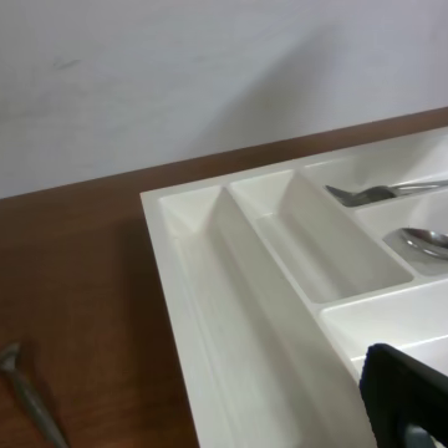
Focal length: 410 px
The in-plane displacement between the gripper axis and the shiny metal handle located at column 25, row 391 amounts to eleven centimetres to the left and seventeen centimetres down.
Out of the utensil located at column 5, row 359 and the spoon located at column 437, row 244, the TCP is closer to the utensil.
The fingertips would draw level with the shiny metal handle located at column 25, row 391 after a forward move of fourteen centimetres.
